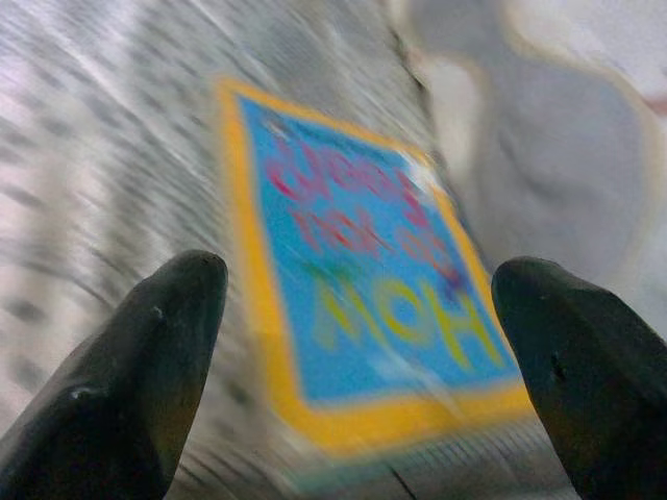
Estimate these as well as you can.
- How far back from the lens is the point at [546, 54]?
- Depth: 0.255 metres.
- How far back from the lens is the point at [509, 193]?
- Depth: 0.253 metres.
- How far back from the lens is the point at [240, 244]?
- Depth: 0.160 metres.
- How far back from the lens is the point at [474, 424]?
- Depth: 0.176 metres.
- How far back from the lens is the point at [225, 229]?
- Depth: 0.161 metres.
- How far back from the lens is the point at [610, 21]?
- Depth: 0.241 metres.
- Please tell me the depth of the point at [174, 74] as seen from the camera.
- 0.194 metres or so.
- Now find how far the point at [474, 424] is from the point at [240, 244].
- They're about 0.121 metres apart.
